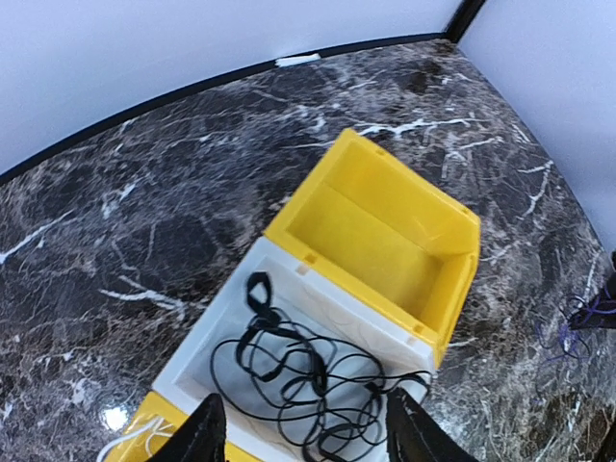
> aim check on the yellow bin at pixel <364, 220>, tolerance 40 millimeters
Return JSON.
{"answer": false}
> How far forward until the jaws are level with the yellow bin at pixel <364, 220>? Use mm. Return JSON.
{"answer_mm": 235}
